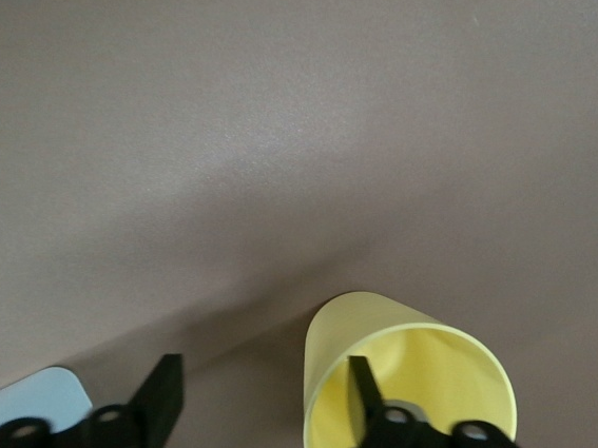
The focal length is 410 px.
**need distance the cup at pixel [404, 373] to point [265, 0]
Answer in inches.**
8.0 inches.

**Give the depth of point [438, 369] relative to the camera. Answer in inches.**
7.5 inches.

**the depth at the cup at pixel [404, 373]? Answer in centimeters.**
21.3 centimeters.

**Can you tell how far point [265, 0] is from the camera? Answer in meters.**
0.203 meters.

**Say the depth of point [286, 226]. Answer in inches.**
8.4 inches.

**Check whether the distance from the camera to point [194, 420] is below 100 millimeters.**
Nope.

